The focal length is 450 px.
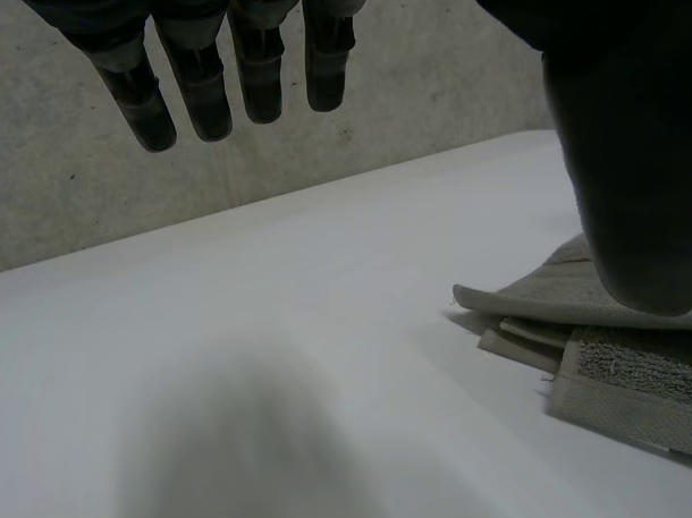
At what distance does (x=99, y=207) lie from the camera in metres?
0.62

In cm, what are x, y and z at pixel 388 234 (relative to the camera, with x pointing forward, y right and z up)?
(47.0, 4.5, 2.6)

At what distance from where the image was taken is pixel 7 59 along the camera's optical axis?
0.54 m

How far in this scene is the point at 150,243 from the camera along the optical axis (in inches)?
23.60

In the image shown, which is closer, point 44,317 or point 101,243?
point 44,317

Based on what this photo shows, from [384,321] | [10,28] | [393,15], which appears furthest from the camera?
[393,15]

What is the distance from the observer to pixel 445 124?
2.830 ft

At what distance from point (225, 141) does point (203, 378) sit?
491 millimetres

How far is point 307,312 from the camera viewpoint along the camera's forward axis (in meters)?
0.33

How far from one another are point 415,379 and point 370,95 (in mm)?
635

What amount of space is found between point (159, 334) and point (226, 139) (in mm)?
422

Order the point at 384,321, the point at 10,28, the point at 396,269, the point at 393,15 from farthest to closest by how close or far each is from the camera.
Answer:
the point at 393,15 → the point at 10,28 → the point at 396,269 → the point at 384,321

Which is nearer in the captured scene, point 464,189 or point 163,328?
point 163,328

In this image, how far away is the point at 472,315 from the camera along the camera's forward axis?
0.968ft

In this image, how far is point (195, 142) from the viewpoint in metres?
0.66

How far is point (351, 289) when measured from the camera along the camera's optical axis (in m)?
0.36

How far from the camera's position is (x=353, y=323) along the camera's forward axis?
12.05 inches

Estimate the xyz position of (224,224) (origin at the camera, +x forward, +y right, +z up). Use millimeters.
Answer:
(625, -171, 48)

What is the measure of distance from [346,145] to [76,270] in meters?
0.46

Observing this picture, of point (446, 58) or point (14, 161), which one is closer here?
point (14, 161)

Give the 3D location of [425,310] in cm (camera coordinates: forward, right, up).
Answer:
(31.1, 5.6, -3.6)

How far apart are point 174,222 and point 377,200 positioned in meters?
0.31

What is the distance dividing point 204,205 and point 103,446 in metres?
0.51
